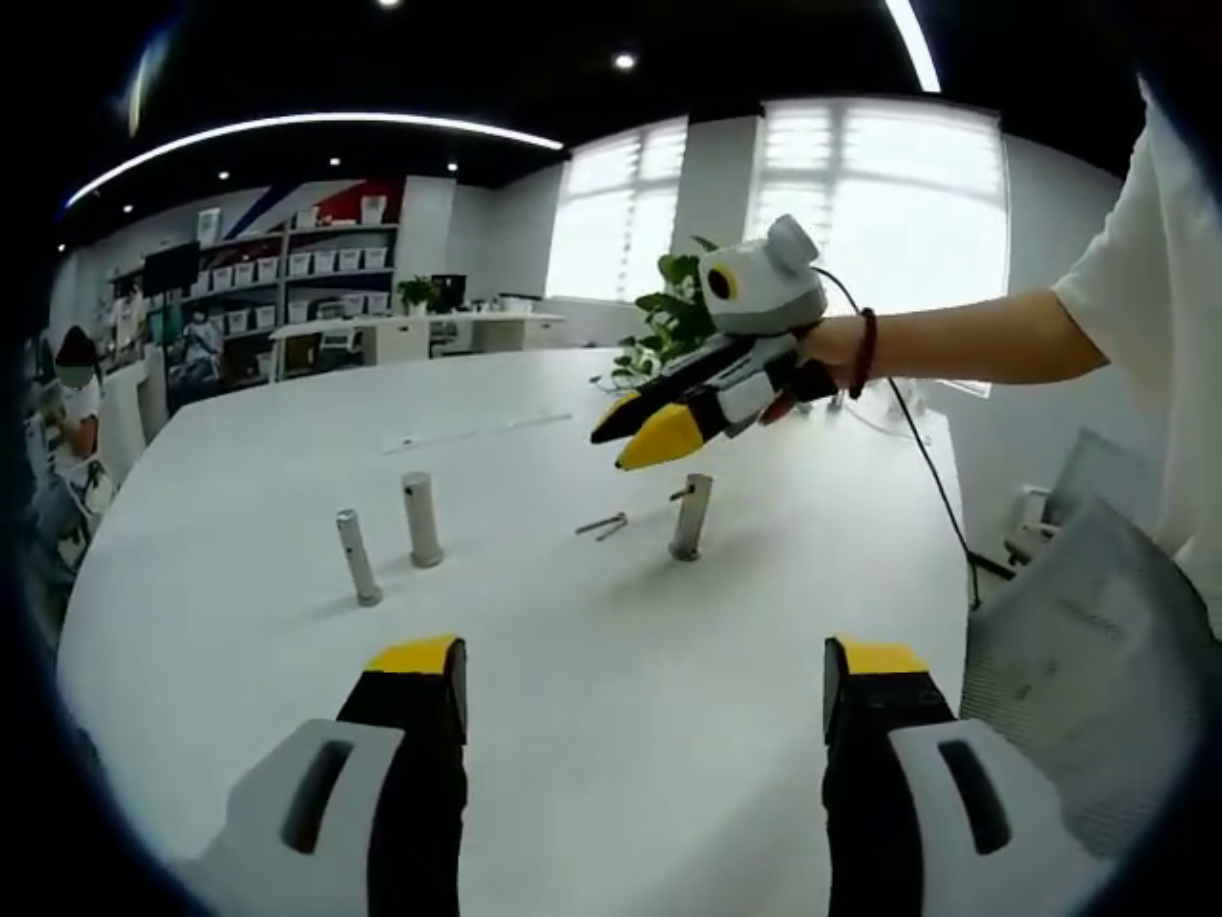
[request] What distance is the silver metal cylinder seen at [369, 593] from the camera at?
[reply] 20.2 centimeters
